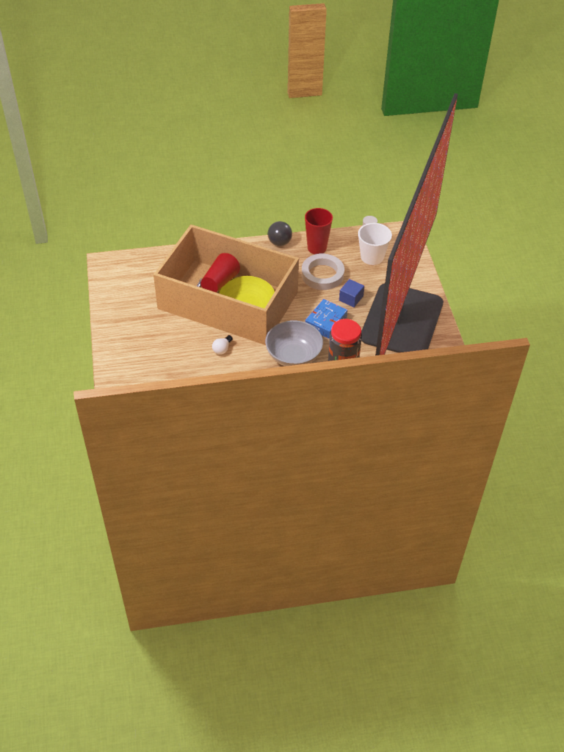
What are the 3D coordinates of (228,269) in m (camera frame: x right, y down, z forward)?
(-0.133, -0.264, 2.427)

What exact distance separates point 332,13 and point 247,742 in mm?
3532

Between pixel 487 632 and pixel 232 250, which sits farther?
pixel 487 632

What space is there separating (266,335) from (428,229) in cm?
49.3

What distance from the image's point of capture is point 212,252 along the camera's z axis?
8.253 feet

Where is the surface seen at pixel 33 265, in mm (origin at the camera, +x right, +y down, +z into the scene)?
(-916, -407, 3589)

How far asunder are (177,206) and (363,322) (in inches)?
62.83

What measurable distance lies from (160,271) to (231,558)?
741mm

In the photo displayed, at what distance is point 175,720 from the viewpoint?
252.0 cm

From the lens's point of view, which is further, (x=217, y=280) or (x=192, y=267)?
(x=192, y=267)

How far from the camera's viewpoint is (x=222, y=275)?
240.9 centimetres

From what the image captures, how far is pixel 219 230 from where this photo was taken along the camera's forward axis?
3.726 m

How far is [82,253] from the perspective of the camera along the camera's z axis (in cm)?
363.2

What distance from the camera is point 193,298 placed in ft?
7.766

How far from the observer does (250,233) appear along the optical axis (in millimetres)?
3718

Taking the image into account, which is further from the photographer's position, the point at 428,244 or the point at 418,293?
the point at 428,244

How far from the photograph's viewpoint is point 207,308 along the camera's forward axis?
2371 millimetres

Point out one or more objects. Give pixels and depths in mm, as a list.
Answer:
- cup (220, 272): 2407 mm
- block (351, 293): 2443 mm
